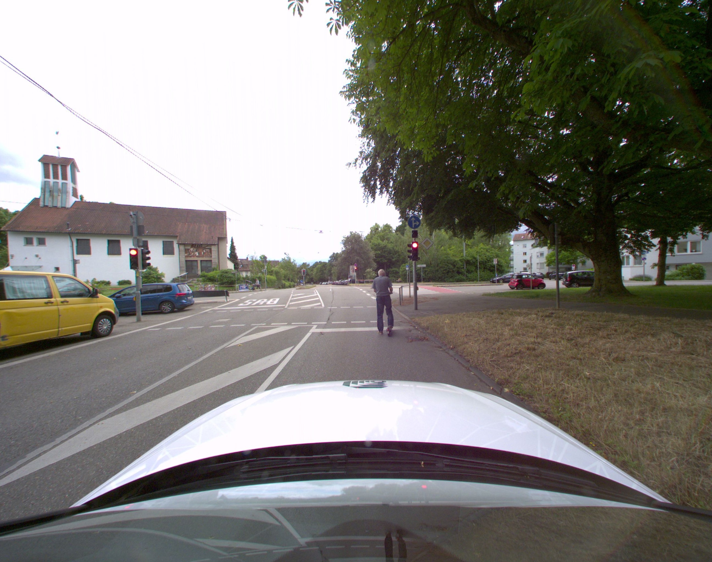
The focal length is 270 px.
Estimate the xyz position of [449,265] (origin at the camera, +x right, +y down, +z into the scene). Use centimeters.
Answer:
(1385, -215, 4186)

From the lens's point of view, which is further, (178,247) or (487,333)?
(178,247)

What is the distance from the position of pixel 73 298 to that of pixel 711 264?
172ft

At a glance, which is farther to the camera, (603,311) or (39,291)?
(603,311)

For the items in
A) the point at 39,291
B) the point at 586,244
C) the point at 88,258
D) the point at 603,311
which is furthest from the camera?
the point at 88,258

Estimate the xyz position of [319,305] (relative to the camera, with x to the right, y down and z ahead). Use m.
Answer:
(-2.38, 1.47, 15.14)

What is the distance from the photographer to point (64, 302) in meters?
6.91

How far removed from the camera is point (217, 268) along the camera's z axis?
4318 cm

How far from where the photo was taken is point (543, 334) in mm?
5114

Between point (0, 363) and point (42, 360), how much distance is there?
720 mm

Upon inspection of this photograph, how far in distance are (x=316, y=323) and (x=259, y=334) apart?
219 cm

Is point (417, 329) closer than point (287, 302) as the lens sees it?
Yes

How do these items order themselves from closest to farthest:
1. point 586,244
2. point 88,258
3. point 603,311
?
point 603,311 < point 586,244 < point 88,258

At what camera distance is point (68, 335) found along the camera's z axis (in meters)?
7.00

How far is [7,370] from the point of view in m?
4.98

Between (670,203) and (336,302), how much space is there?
16430 mm

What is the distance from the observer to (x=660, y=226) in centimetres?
1263

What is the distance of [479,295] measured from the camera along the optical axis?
686 inches

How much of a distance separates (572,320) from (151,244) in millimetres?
51420

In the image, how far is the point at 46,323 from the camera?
21.1ft

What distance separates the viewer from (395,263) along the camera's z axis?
202 ft

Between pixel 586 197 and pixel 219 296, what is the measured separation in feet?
67.4

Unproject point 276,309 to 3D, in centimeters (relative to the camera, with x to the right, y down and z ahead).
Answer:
(-441, 155, 1391)
